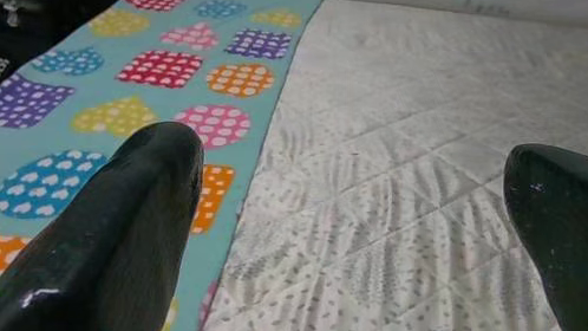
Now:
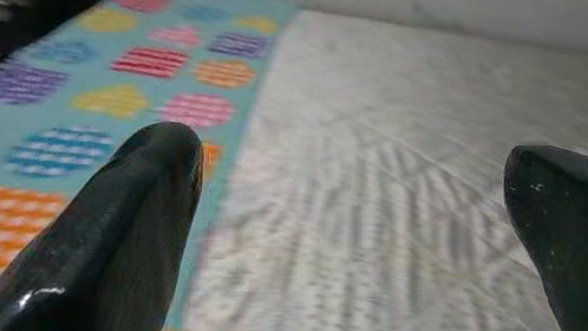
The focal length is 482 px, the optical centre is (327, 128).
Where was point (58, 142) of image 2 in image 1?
[53, 172]
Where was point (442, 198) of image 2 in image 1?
[492, 230]
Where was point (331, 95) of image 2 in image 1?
[360, 100]
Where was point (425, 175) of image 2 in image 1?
[471, 200]
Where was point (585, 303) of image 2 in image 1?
on the gripper
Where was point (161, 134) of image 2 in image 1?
on the gripper
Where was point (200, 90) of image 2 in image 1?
[213, 101]
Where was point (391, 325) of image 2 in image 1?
out of view
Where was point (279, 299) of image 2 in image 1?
out of view
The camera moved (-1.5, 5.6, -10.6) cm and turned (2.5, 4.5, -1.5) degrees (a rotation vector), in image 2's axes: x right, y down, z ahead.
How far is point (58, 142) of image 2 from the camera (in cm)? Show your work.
Same point in image 1: (53, 172)
Lens distortion: small
With the camera's turn undone = (53, 172) rotated by (-2.5, -4.5, 1.5) degrees = (-2, 188)
Shift in x = -2 - 58 = -60 px
Pixels from centre = -2 - 327 = -329 px
Depth = (focal length * move right - pixels from centre * move ahead) / shift = (482 * (-1.5) - (-329) * (-10.6)) / (-60) = (-723 - 3487.4) / (-60) = -4210.4 / (-60) = 70.2 cm
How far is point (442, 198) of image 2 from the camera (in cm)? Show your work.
Same point in image 1: (492, 230)
Lens distortion: small
With the camera's turn undone = (492, 230) rotated by (-2.5, -4.5, 1.5) degrees = (449, 253)
Shift in y = 253 - 198 = 55 px
Pixels from centre = 253 - 128 = 125 px
Depth = (focal length * move down - pixels from centre * move ahead) / shift = (482 * 5.6 - 125 * (-10.6)) / 55 = (2699.2 - (-1325)) / 55 = 4024.2 / 55 = 73.2 cm
